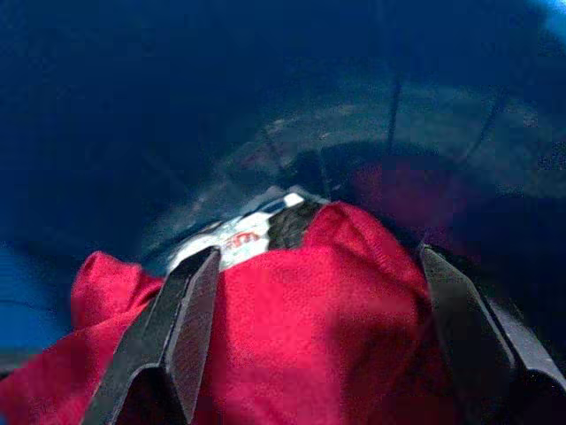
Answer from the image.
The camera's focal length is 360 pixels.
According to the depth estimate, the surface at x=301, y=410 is 100 mm from the camera.
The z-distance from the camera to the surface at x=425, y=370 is 104 mm.
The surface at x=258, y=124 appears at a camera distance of 236 mm.
